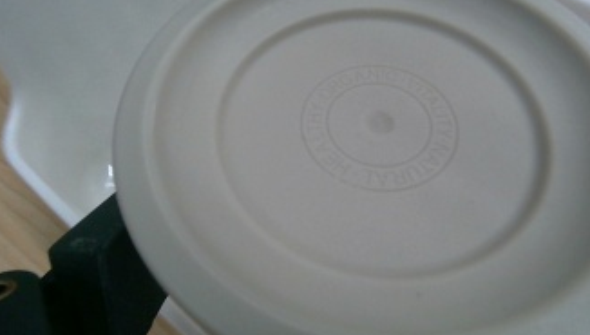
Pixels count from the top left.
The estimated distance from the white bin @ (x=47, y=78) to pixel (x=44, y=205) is 6.4cm.
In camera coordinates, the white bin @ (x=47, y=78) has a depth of 14.3cm.
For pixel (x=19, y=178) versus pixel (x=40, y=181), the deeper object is pixel (x=19, y=178).
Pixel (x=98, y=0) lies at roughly 14.3cm from the camera.
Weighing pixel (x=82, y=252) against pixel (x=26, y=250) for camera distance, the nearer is pixel (x=82, y=252).
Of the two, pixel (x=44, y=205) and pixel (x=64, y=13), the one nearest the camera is pixel (x=64, y=13).
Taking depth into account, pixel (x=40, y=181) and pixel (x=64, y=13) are 5.7cm apart.
